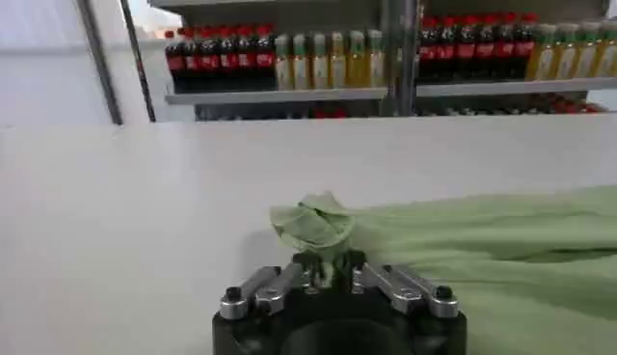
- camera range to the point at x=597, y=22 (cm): 114.7
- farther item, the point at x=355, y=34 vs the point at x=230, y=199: point at x=355, y=34
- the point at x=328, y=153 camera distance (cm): 43.6
